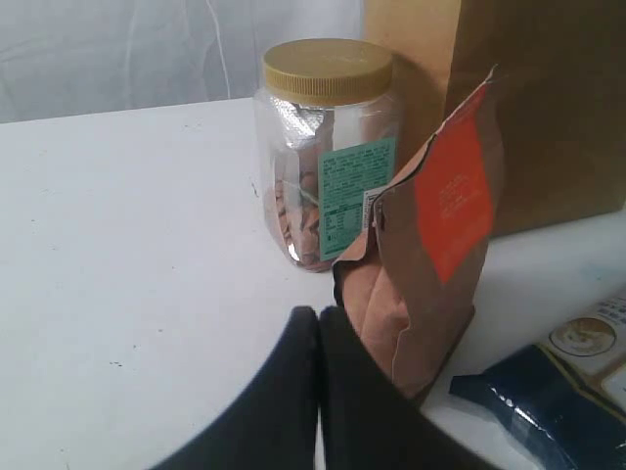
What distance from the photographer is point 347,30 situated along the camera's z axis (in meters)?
0.784

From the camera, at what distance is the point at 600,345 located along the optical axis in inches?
11.45

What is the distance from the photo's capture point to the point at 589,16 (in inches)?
12.79

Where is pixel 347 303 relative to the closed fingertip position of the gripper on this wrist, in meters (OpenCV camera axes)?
(0.016, 0.013, 0.120)

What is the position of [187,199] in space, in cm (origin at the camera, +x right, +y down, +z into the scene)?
(-12.5, -1.4, 48.5)

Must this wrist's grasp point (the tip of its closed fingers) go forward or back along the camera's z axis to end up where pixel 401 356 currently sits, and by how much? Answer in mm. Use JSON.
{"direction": "forward", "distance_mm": 120}

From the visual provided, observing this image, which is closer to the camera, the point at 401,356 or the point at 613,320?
the point at 401,356

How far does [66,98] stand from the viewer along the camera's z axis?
0.743 metres

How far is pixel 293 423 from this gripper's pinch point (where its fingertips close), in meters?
0.050

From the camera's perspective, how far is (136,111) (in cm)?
68.3

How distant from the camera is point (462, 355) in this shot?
0.320m

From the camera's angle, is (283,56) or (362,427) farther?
(283,56)

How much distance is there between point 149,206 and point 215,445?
1.437 feet

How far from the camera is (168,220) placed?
45.4 centimetres

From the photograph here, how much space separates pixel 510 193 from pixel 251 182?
0.254m

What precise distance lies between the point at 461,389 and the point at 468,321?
0.065 m

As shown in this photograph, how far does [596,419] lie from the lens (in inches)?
9.78

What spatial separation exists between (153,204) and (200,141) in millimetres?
145

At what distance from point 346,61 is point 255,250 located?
17.4 cm

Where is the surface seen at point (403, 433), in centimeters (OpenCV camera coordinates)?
(1.3, 3.0, 6.7)

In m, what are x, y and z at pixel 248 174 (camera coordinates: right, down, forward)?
(-0.069, -0.042, 0.526)

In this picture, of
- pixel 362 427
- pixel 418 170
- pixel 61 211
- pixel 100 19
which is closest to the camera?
pixel 362 427

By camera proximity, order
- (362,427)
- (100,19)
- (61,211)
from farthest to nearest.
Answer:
(100,19)
(61,211)
(362,427)

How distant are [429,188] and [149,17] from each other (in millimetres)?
632

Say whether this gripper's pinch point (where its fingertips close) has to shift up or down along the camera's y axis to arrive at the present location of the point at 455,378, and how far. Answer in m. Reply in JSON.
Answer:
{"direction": "down", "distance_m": 0.066}

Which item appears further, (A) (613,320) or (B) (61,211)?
(B) (61,211)

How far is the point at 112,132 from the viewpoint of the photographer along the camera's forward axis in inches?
24.55
